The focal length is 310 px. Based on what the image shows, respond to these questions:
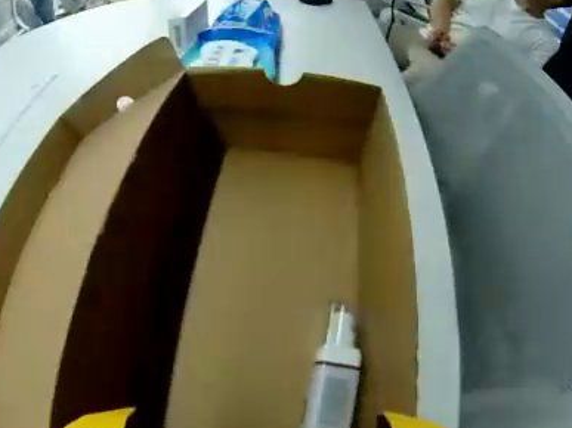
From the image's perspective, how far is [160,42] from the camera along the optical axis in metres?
0.214

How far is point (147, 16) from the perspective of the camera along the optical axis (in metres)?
0.540

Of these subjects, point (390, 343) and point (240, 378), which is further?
point (240, 378)

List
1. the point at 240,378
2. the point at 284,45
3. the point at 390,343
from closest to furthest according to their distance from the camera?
the point at 390,343, the point at 240,378, the point at 284,45

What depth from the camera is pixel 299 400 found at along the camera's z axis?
0.571 feet

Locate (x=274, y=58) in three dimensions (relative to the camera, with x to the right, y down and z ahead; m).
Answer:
(-0.011, -0.200, 0.362)

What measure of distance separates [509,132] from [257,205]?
0.280m

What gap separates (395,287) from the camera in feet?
0.508

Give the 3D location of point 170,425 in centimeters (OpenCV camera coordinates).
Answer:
(-7.3, 13.4, 15.7)

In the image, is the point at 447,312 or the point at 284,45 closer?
the point at 447,312

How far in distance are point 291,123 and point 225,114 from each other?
5.7cm

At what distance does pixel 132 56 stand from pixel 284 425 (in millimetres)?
307

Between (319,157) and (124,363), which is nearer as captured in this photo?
(124,363)

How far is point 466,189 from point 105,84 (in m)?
0.381

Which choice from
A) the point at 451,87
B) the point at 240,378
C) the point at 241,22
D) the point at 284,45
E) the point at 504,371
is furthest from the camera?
the point at 284,45

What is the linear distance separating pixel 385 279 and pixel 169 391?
155mm

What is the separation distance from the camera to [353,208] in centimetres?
26.4

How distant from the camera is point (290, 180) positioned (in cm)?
27.5

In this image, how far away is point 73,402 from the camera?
9.8cm

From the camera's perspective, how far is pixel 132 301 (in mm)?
161

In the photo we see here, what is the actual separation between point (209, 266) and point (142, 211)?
2.76 inches

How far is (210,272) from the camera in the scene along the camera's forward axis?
22.1 centimetres

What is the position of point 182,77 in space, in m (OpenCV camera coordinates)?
(-0.076, -0.109, 0.217)
